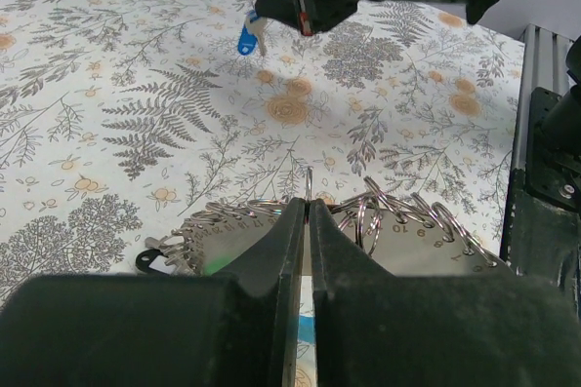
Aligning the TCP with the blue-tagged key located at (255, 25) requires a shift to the left.
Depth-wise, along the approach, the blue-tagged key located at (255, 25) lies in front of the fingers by 25 cm.
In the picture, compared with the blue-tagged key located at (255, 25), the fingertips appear lower.
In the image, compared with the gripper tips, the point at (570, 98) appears higher.
